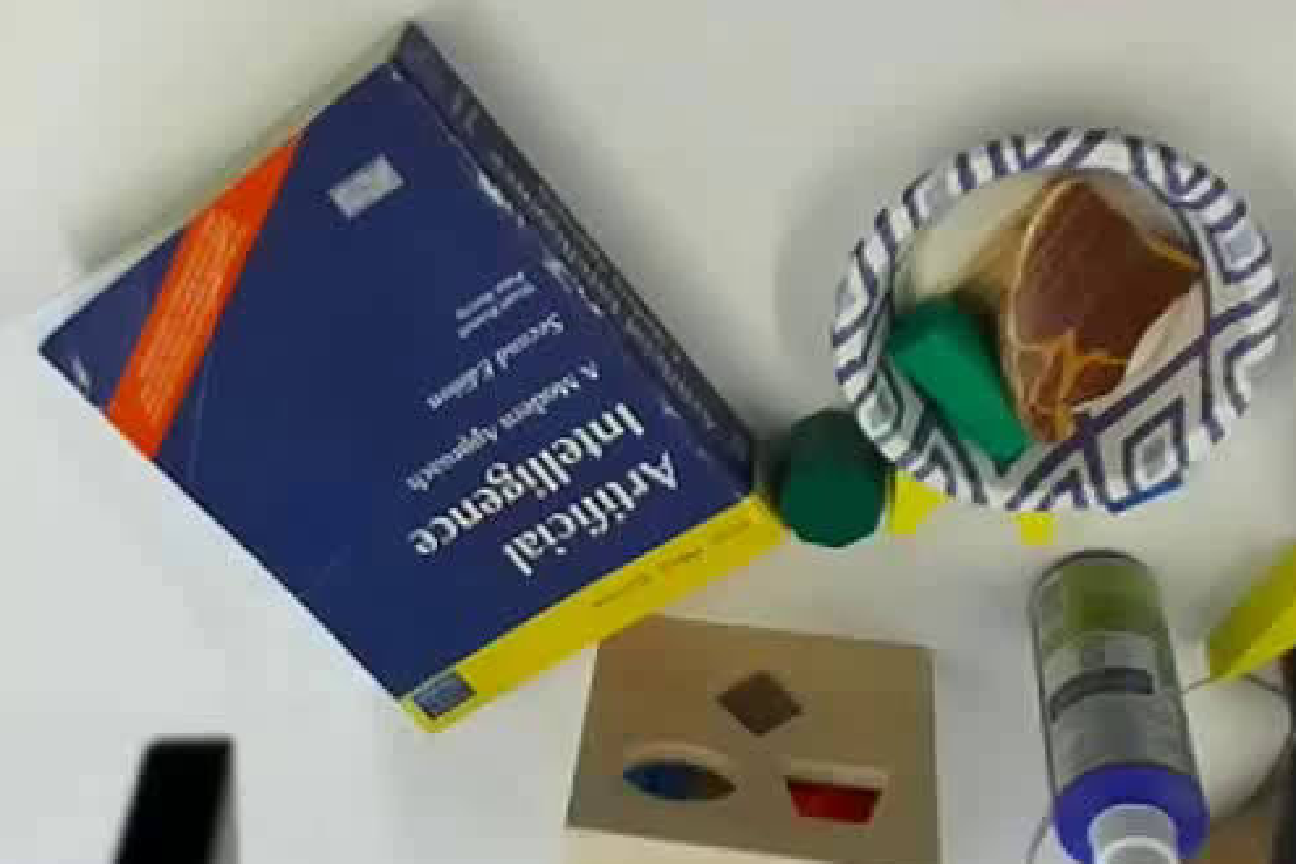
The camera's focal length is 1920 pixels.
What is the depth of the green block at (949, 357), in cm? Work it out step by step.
Actual size: about 6.7 cm
Edge pixels: (907, 313), (1028, 440)
Size in pixels = sqrt((1028 - 907)^2 + (440 - 313)^2) = 175 px
Distance from the camera = focal length * actual size / size in pixels = 1920 * 6.7 / 175 = 73.5 cm
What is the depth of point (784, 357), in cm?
74.3
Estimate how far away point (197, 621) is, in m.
0.870
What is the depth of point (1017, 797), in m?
0.839
